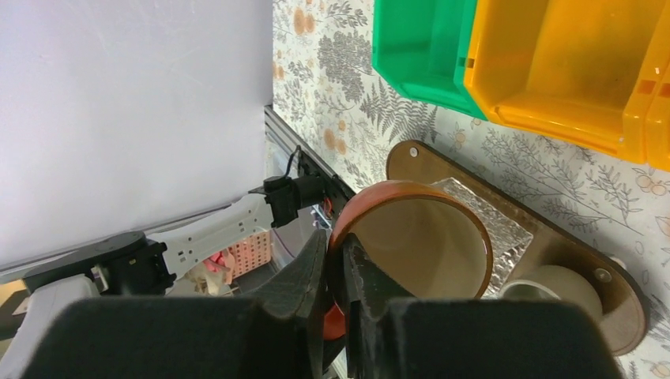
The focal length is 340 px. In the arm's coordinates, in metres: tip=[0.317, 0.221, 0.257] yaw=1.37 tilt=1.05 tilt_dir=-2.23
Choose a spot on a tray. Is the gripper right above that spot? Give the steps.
Tray: at (415, 163)
Where the gripper would land: (397, 213)
Gap right in the image: about -0.175 m (measured in the arm's xy plane; from this camera angle, the point appears right of the landing spot)
Gap up in the image: about -0.077 m (measured in the arm's xy plane; from this camera angle, the point appears above the landing spot)
Image right, in the arm's axes = (cos(yaw), sin(yaw)) = (cos(1.37), sin(1.37)) = (0.199, 0.980)
Image up, in the arm's axes = (-sin(yaw), cos(yaw)) = (-0.980, 0.199)
Move = gap right * image right + gap up * image up = -0.175 * (0.199, 0.980) + (-0.077) * (-0.980, 0.199) = (0.041, -0.187) m
Target = tip + move = (0.317, 0.221) + (0.041, -0.187) = (0.358, 0.034) m
Distance to move = sqrt(0.041^2 + (-0.187)^2) = 0.191 m
Lined up (within 0.02 m)? 0.191 >= 0.02, so no
